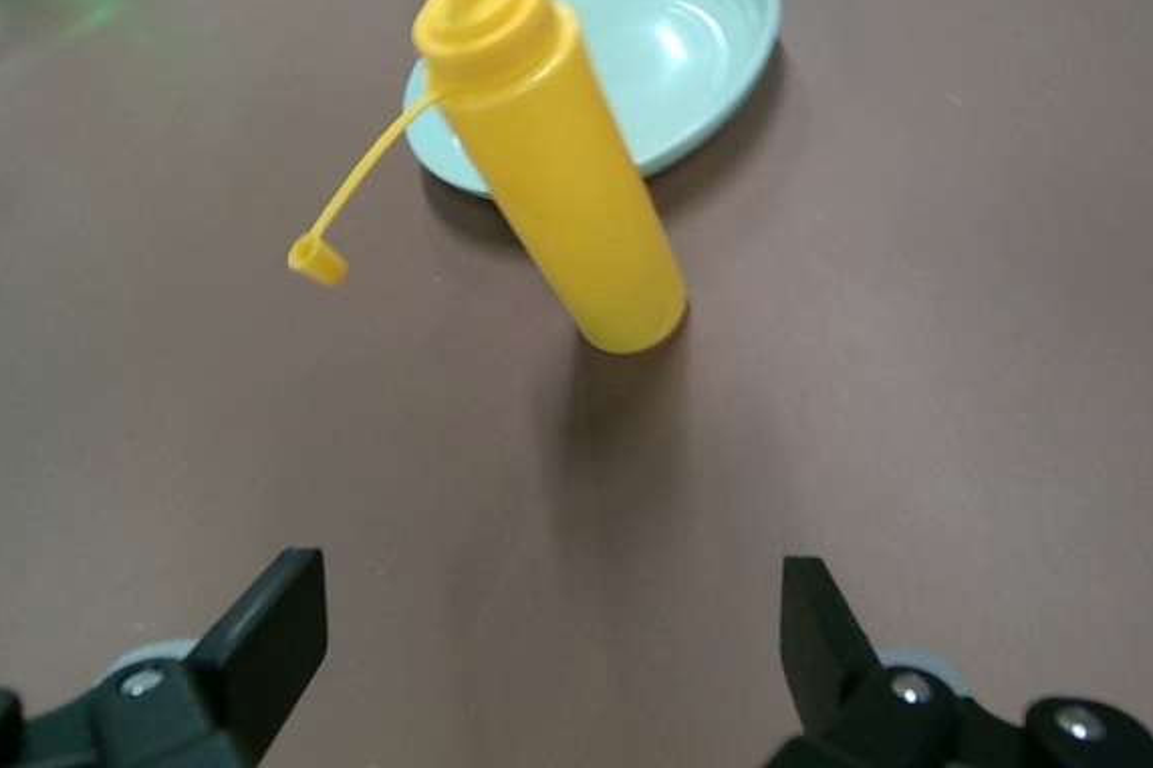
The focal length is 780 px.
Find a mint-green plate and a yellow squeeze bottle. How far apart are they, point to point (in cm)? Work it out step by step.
Mint-green plate: at (676, 1), depth ≈ 41.6 cm
Yellow squeeze bottle: at (500, 43), depth ≈ 19.6 cm
Offset across the image ≈ 11.1 cm
Depth offset = 41.6 − 19.6 = 22.0 cm
Straight-line distance = √(offset across the image² + depth offset²) = √(11.1² + 22.0²) = 24.6 cm
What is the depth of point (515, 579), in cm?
26.9
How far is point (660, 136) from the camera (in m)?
0.359
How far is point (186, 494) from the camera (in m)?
0.341
